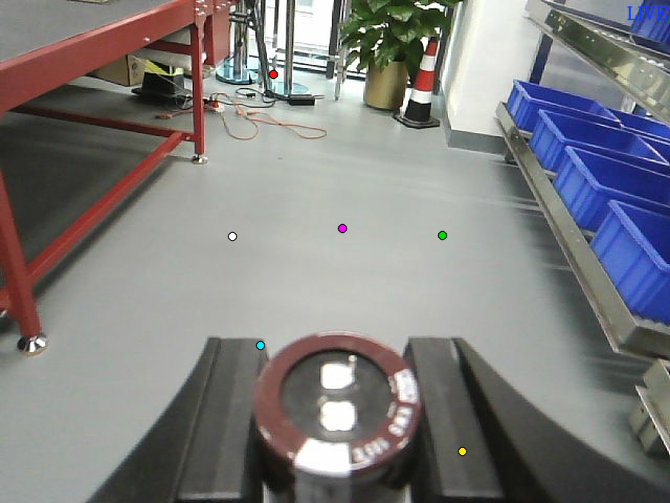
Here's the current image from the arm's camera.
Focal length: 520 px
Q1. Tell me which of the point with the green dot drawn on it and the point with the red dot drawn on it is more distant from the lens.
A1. The point with the red dot drawn on it is more distant.

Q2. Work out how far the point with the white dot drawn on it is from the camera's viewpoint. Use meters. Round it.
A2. About 2.0 metres from the camera.

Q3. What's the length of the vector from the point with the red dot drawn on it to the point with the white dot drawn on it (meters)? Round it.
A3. I get 1.6 metres.

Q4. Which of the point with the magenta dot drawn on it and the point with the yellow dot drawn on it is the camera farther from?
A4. I think the point with the magenta dot drawn on it.

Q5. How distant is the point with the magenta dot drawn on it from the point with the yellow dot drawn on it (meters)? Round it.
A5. They're about 2.0 metres apart.

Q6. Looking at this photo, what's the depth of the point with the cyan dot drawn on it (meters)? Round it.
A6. I'd say 0.1 metres.

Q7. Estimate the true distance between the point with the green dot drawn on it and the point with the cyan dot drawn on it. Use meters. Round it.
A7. About 2.1 metres apart.

